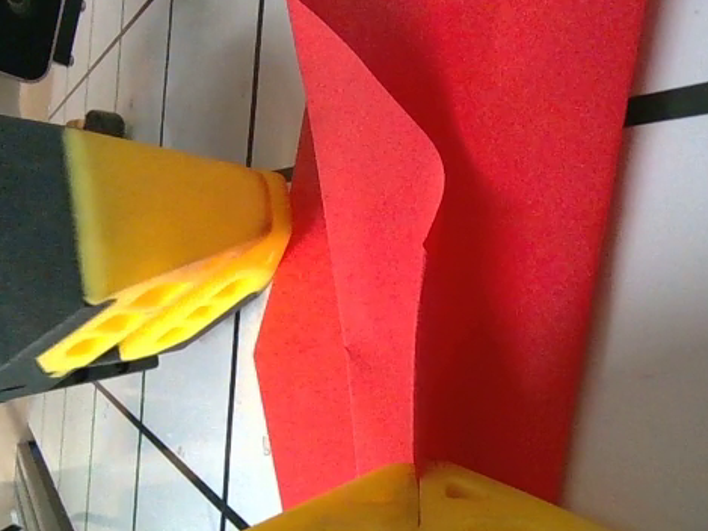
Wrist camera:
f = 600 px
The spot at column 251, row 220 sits 0.130 m from the camera.
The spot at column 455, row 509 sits 0.072 m from the camera.
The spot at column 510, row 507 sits 0.072 m from the camera.
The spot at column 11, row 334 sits 0.121 m from the camera.
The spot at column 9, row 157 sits 0.122 m from the camera.
